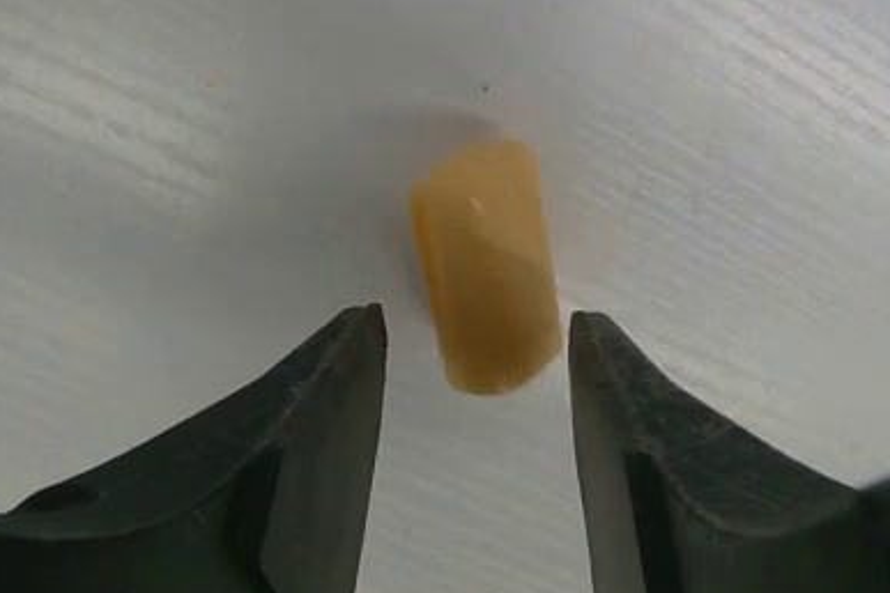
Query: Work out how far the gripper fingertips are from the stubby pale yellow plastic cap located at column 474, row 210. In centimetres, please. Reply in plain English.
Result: The stubby pale yellow plastic cap located at column 474, row 210 is located 1.9 centimetres from the end effector's fingertips.
